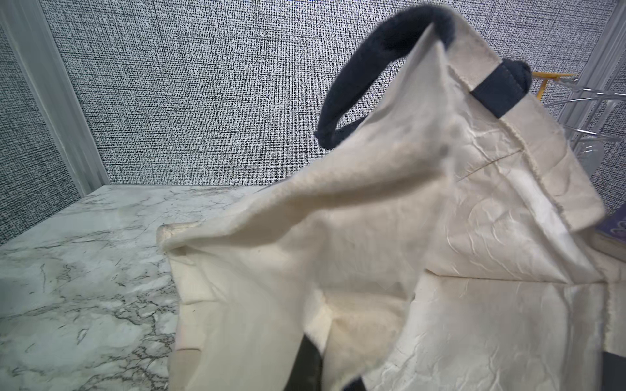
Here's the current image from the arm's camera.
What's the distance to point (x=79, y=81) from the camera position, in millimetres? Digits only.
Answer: 436
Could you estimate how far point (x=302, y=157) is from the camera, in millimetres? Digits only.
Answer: 559
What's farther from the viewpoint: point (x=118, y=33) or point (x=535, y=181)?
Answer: point (x=118, y=33)
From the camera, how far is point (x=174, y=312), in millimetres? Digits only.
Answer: 242
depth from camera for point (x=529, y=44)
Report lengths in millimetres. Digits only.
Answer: 513
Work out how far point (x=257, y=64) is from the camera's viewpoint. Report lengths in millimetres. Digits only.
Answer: 465
